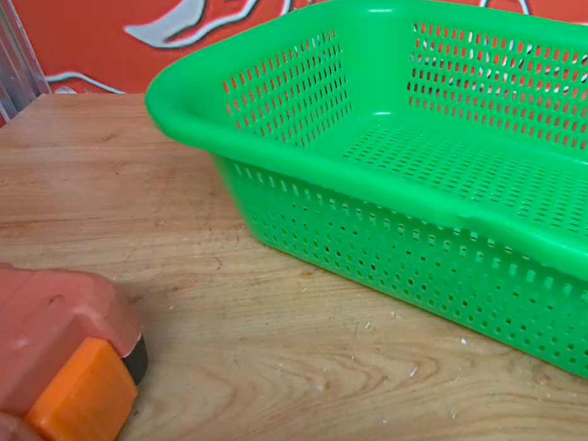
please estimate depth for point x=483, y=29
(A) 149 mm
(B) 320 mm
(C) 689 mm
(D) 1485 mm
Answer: B
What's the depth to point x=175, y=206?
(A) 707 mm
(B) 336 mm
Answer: B
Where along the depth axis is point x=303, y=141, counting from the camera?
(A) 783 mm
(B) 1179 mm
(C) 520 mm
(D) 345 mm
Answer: D
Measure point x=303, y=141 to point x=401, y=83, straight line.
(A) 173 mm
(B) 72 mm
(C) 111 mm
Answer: C
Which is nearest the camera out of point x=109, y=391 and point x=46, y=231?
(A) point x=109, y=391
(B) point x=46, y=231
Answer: A
